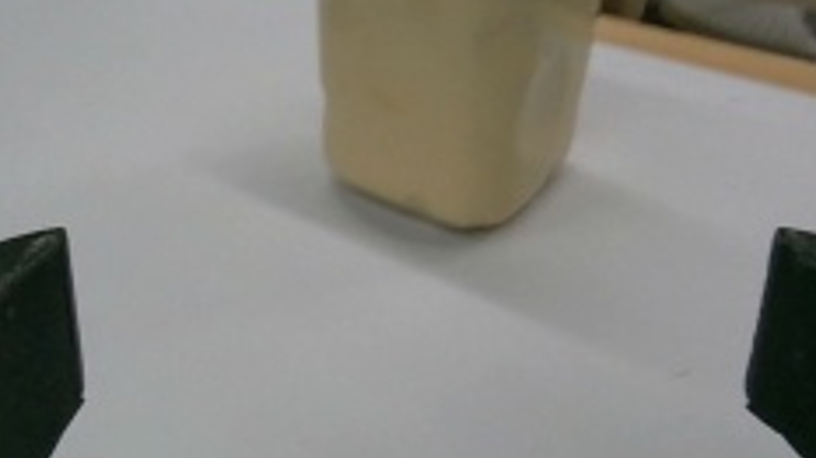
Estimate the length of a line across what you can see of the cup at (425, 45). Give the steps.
Physical span ~ 9.4 cm
Endpoints: (320, 45), (586, 45)
Apparent span = 586 - 320 = 266 px
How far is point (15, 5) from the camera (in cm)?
49.1
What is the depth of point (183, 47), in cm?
43.2
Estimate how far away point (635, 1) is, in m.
1.894
